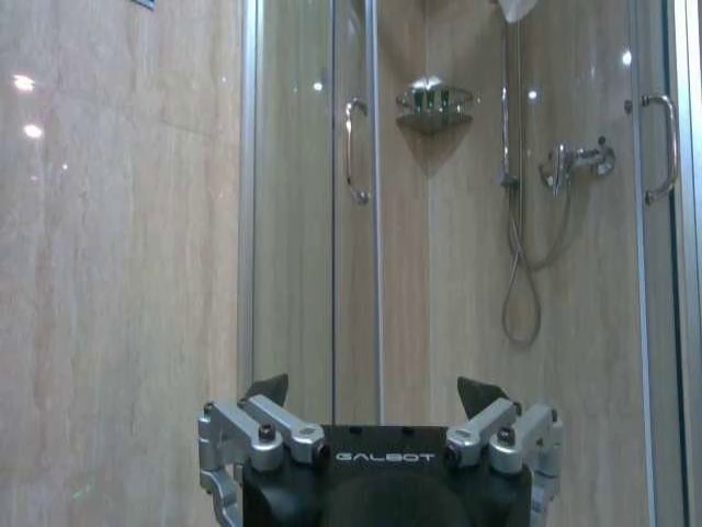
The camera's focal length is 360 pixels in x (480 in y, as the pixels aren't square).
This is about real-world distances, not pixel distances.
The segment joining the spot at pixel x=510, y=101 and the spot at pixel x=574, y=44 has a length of 0.222 m.
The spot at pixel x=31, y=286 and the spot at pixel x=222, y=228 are 0.394 m apart.
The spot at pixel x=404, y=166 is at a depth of 1.467 m.
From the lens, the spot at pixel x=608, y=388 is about 1.051 m away.
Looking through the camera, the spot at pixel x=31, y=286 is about 0.698 m away.
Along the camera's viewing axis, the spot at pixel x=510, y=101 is 1.297 m out.
